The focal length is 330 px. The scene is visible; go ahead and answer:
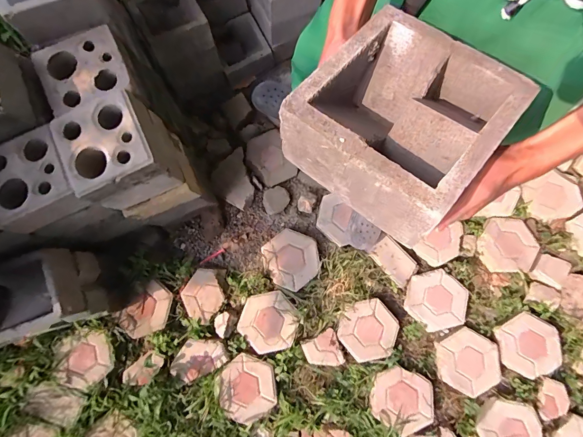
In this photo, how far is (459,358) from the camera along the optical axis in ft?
3.628

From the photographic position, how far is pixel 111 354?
1123 mm

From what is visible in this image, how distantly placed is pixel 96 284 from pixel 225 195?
1.622 ft

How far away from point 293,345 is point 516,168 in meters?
0.946

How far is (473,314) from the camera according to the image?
3.762ft

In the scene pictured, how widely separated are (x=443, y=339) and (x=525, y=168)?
3.147ft

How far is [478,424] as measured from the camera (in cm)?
106.1

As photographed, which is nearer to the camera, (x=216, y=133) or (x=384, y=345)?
(x=384, y=345)

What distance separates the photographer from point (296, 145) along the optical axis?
38.6 cm

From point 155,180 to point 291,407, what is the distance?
0.832m

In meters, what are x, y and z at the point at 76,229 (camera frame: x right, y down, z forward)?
(-0.592, 0.030, 0.932)

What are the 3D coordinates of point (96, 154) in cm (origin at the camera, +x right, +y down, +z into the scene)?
(-44.2, -14.6, 76.5)

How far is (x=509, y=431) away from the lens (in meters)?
1.044

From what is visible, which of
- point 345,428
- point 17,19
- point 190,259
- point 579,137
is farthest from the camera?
point 190,259

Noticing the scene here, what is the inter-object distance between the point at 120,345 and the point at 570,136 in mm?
1301

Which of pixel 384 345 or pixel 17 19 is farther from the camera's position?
pixel 384 345

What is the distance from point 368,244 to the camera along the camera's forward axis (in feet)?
3.766

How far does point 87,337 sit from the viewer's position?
3.634ft

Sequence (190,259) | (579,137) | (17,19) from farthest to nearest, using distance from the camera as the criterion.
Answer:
1. (190,259)
2. (17,19)
3. (579,137)

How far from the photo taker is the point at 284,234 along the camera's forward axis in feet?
3.915

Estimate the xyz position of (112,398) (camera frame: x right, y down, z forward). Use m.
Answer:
(-0.571, 0.576, 1.074)

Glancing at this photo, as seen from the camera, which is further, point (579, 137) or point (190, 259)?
point (190, 259)

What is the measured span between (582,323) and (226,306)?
4.008 ft
